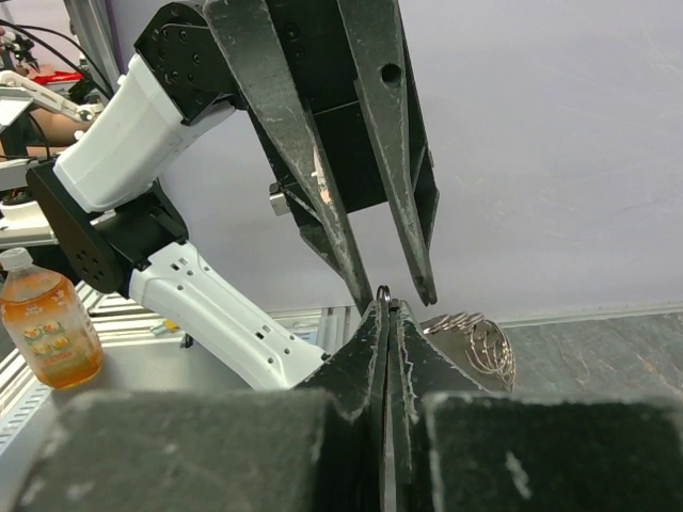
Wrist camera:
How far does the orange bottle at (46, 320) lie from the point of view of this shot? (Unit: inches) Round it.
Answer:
24 inches
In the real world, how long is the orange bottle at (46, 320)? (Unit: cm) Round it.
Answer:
21 centimeters
